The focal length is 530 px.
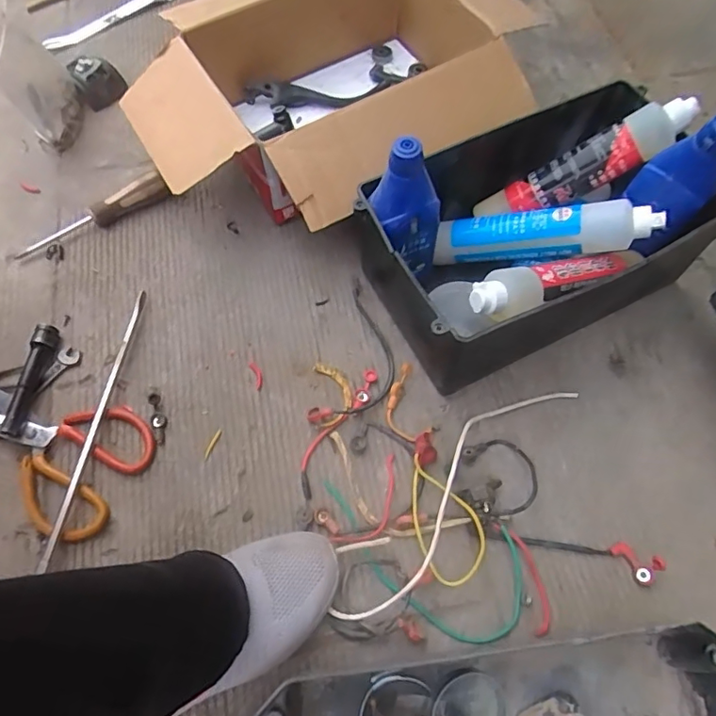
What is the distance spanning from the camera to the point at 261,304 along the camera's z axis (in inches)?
25.28

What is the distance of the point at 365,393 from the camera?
578 millimetres

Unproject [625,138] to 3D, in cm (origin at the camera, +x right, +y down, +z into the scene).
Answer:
(27.4, -22.5, 54.6)

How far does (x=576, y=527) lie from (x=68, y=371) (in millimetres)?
561

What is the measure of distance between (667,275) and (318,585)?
19.41 inches

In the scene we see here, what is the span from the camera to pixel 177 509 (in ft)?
1.754

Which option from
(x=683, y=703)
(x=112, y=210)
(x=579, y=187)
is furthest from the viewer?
(x=112, y=210)

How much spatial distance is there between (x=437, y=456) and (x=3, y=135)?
76.1cm

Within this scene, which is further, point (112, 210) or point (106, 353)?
point (112, 210)

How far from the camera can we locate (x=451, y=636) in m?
0.477

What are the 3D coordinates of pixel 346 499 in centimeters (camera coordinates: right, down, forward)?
(-1.2, 14.1, 52.9)

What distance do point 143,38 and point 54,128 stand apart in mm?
272

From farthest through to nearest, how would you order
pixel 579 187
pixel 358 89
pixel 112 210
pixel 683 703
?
pixel 358 89 → pixel 112 210 → pixel 579 187 → pixel 683 703

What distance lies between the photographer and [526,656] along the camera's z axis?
1.533 feet

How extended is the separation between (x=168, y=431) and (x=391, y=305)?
0.937 feet

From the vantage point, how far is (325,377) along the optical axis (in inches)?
23.25

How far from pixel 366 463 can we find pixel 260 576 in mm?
152

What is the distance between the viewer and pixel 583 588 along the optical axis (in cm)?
49.6

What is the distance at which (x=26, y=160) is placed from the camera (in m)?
0.748

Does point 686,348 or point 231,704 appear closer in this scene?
point 231,704

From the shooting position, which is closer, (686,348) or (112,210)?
(686,348)

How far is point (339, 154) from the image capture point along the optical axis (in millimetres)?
580

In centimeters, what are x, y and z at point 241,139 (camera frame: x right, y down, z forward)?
(-12.4, -23.2, 56.6)
